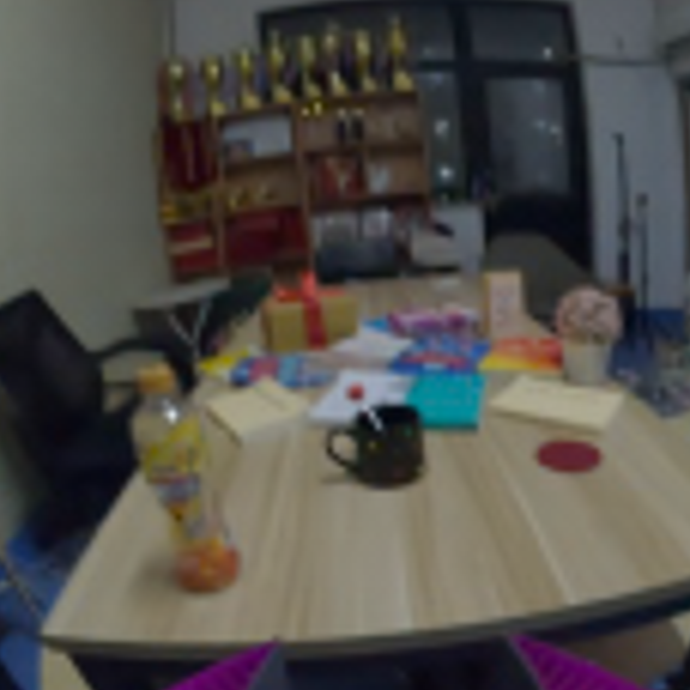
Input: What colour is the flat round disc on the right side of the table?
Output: The flat round disc is dark red.
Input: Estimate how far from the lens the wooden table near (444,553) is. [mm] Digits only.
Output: 488
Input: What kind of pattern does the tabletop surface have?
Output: The tabletop has a light wood-grain pattern with streaks running along it.
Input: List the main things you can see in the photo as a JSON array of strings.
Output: ["table", "bottle", "mug", "gift box", "round coaster-like disc", "papers and booklets", "potted flower-like decoration", "office chair", "shelf unit", "trophies"]
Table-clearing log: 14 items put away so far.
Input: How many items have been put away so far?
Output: 14 items
